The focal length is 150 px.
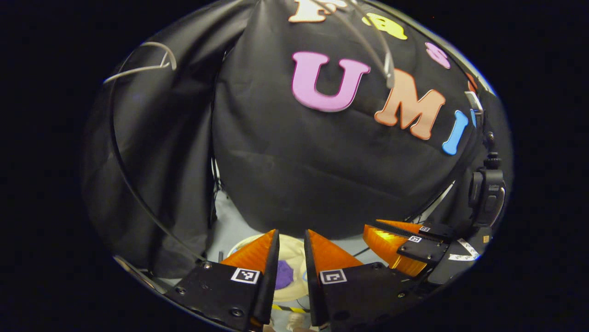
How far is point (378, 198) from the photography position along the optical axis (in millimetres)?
652

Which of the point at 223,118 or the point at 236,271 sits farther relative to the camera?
the point at 223,118

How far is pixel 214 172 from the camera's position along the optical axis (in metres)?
0.691

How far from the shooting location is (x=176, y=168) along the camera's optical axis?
459mm

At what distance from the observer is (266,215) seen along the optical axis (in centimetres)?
80.1

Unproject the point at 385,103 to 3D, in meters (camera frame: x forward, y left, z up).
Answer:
(0.422, -0.340, 0.269)

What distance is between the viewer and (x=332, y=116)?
20.14 inches

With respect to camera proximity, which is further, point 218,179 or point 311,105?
point 218,179

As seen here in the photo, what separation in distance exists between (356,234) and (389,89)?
0.889 metres

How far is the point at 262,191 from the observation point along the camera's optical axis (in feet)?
2.372

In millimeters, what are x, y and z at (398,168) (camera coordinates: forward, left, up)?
(555, -482, -6)

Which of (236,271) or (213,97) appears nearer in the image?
(236,271)

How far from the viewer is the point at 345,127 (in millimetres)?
521

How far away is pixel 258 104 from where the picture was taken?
21.15 inches

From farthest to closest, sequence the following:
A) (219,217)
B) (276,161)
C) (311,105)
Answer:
(219,217), (276,161), (311,105)

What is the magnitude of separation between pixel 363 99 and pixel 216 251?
42.60 inches

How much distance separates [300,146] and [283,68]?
1.219 ft

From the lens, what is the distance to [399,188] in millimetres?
601

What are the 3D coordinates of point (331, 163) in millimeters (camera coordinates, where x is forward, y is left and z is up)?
(601, -155, 21)

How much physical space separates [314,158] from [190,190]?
580mm

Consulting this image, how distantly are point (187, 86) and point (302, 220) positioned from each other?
3.016ft

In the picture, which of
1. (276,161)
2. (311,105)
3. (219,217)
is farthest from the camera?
(219,217)

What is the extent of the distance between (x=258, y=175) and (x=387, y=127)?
0.610 m
